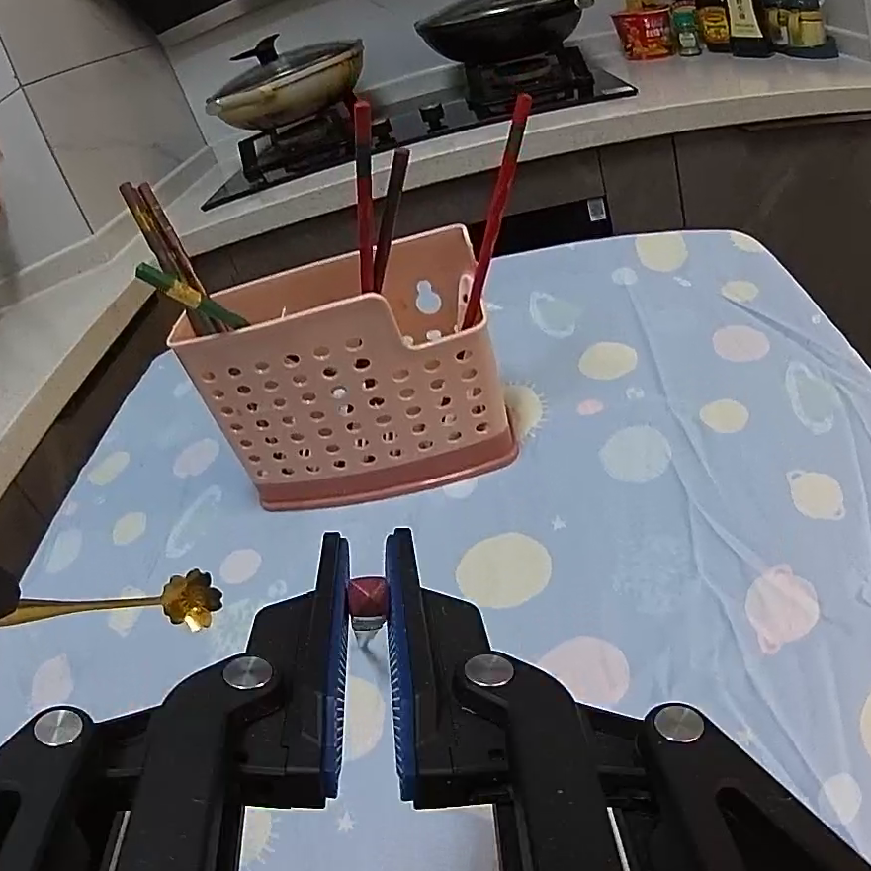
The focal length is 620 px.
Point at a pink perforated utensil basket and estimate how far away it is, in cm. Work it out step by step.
Location: (318, 394)
Edge pixels: (214, 417), (490, 343)
Size in pixels = √((490 − 214)² + (417 − 343)²) = 286 px
True size ≈ 17.8 cm
Distance = focal length × true size ÷ size in pixels = 620 × 17.8 ÷ 286 = 38.6 cm
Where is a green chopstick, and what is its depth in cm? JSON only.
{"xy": [170, 288], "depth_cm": 30.6}
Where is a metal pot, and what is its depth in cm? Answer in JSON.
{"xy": [505, 25], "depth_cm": 85.2}
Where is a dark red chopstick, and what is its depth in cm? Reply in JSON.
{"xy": [363, 109], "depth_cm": 26.1}
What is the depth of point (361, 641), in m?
0.32
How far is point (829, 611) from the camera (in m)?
0.23
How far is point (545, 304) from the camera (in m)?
0.52
